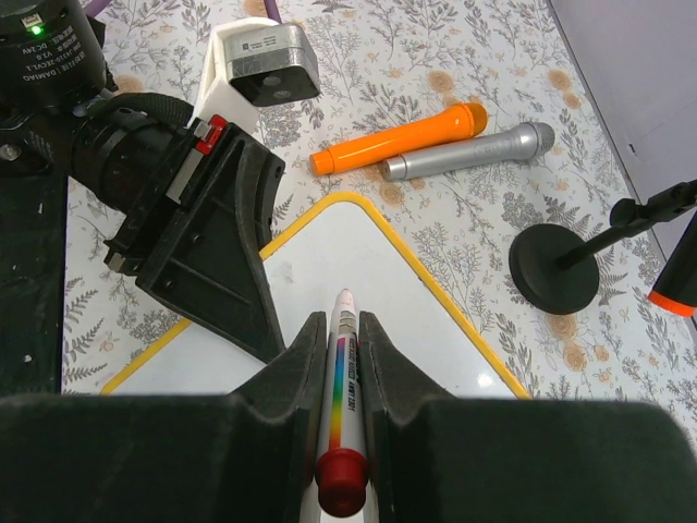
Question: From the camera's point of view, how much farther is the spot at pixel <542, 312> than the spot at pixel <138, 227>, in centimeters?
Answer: 28.4 centimeters.

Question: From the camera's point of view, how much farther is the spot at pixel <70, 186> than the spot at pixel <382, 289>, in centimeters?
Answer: 20.6 centimeters.

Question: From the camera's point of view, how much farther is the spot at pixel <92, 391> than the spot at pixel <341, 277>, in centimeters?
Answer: 14.3 centimeters.

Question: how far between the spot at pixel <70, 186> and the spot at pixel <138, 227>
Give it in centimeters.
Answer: 29.3 centimeters.

